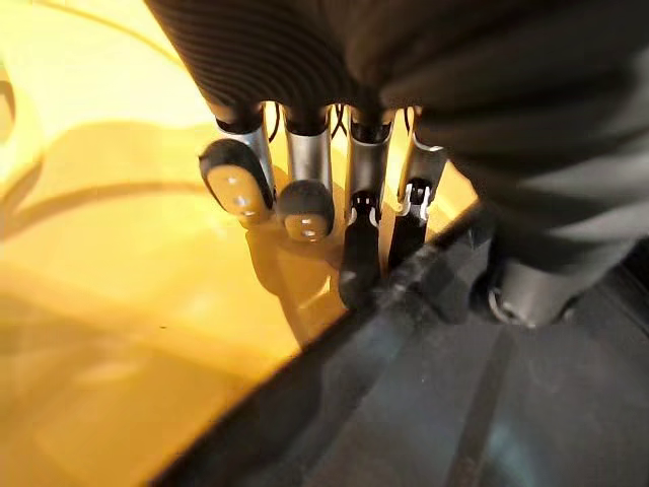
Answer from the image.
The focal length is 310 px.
1. What's the distance to the spot at pixel (47, 327) from the camera position? A rough figure will do.
roughly 8 cm
2. Would the spot at pixel (272, 186) be farther from the viewpoint than the spot at pixel (190, 324)? Return a boolean.
true
3. How far is the spot at pixel (190, 324) located from the spot at pixel (517, 323)? A rough figure will do.
roughly 10 cm
4. Pick the nearer of the spot at pixel (432, 198) and the spot at pixel (517, 323).
the spot at pixel (517, 323)
5. Tell me how far it is between the spot at pixel (407, 171) and the spot at pixel (552, 380). A rough figure will do.
roughly 9 cm
6. Relative to the camera, is the spot at pixel (407, 171) nearer than the spot at pixel (552, 380)? Return a boolean.
false
7. dist the spot at pixel (47, 327) to the spot at pixel (432, 198)? A rough figure will do.
roughly 13 cm
